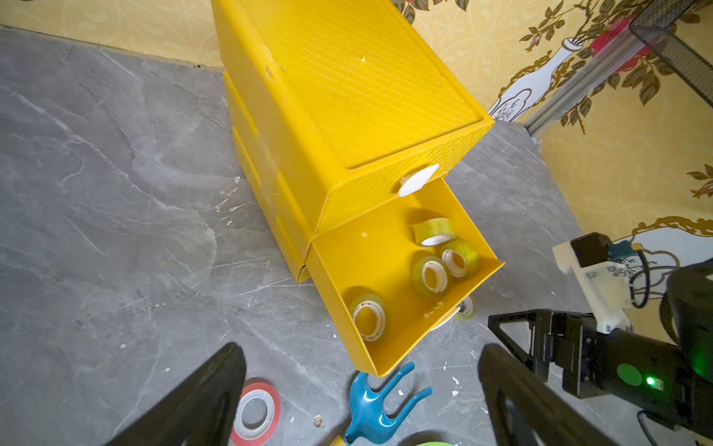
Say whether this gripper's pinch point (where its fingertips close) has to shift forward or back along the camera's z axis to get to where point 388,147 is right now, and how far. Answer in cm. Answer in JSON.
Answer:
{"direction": "forward", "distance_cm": 8.7}

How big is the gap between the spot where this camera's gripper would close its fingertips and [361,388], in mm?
250

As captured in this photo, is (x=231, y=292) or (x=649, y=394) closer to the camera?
(x=649, y=394)

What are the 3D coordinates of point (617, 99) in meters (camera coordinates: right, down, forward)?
(0.614, -0.258, 0.587)

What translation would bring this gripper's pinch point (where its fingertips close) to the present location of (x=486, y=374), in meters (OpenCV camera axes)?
(0.046, 0.002, -0.006)

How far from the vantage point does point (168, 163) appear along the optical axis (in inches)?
13.95

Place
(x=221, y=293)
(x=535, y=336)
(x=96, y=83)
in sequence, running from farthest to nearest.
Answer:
(x=96, y=83) > (x=221, y=293) > (x=535, y=336)

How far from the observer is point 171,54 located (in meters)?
0.452

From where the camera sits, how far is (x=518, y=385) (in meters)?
0.072

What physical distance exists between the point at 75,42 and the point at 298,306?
1.725 feet

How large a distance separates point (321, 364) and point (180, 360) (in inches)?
6.01

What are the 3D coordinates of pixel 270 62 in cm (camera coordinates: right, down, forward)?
(-6.3, -10.2, 17.6)

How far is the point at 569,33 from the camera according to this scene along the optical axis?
541mm

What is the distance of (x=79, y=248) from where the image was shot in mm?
281

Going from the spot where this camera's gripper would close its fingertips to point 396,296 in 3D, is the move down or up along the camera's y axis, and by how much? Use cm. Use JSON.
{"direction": "down", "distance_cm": 3.6}

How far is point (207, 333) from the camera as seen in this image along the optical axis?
28.3cm

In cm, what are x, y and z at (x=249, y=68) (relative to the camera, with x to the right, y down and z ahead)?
(-8.3, -10.5, 18.9)

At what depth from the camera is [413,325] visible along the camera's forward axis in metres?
0.256

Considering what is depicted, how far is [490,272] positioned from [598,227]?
575 millimetres

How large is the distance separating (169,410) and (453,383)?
1.216 feet

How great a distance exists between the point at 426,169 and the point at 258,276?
0.811ft

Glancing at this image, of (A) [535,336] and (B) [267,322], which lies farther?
(B) [267,322]

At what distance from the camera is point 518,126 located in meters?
0.713

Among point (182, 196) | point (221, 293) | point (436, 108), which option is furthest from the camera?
point (182, 196)

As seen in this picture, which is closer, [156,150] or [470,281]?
[470,281]

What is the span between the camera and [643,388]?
20.4cm

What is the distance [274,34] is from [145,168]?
0.916 feet
